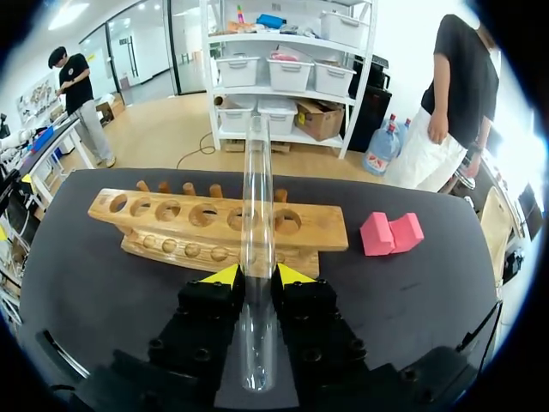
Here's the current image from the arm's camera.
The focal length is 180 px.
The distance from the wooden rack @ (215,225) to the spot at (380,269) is 0.202 m.
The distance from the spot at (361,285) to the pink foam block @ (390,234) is 0.068 m.
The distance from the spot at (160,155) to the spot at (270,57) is 1.364 m.
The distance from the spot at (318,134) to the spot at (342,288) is 1.395 m.
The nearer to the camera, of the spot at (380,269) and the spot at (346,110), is the spot at (380,269).
